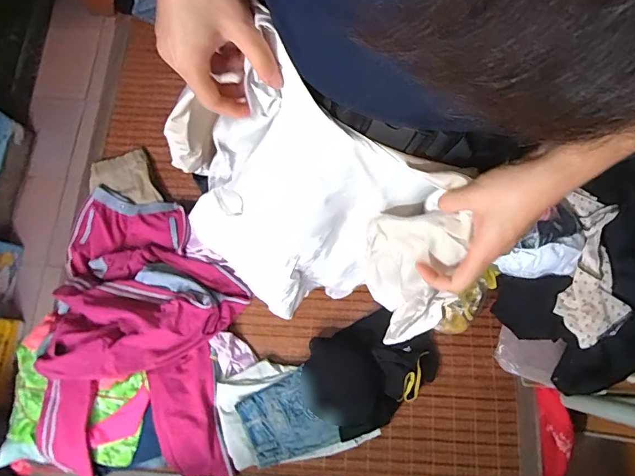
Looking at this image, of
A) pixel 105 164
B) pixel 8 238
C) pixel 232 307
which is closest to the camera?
pixel 232 307

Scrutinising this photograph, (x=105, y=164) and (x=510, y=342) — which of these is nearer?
(x=510, y=342)

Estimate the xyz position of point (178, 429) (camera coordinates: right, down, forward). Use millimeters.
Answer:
(-370, 514, 1112)

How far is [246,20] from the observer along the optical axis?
312 millimetres

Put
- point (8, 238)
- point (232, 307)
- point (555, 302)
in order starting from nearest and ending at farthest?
point (555, 302) → point (232, 307) → point (8, 238)

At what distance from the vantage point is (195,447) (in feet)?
3.676

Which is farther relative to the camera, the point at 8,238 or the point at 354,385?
the point at 8,238

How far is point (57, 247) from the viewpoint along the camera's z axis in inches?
70.21

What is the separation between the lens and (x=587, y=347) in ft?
3.337

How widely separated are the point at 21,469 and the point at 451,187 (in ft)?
5.474

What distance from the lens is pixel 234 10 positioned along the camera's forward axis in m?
0.305

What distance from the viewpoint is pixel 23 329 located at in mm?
1677

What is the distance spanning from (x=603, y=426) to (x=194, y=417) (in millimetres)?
1140

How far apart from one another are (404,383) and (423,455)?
0.208m

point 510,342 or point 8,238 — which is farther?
point 8,238

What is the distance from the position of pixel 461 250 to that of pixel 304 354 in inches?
36.31

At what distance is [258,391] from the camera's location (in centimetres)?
113.4

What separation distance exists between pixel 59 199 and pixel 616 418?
2.173 m

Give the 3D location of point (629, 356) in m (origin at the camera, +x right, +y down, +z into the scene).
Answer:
(0.778, 0.294, 0.982)

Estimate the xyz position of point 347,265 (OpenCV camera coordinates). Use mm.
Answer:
(67, 62, 906)

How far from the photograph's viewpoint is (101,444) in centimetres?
107.6

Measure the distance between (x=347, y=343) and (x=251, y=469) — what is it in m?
0.426

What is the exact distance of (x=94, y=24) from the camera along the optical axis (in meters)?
1.868
